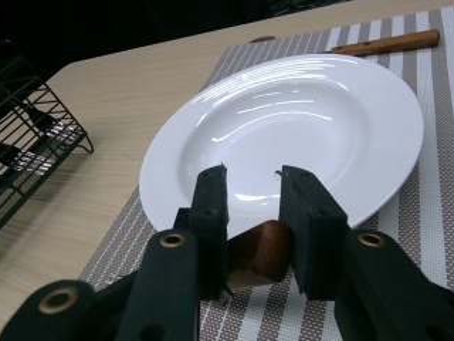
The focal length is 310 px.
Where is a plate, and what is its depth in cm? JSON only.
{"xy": [318, 112], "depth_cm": 26.9}
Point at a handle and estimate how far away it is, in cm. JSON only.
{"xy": [424, 39], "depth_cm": 28.7}
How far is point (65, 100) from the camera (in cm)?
57.4
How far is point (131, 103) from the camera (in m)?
0.456
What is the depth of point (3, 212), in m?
0.358
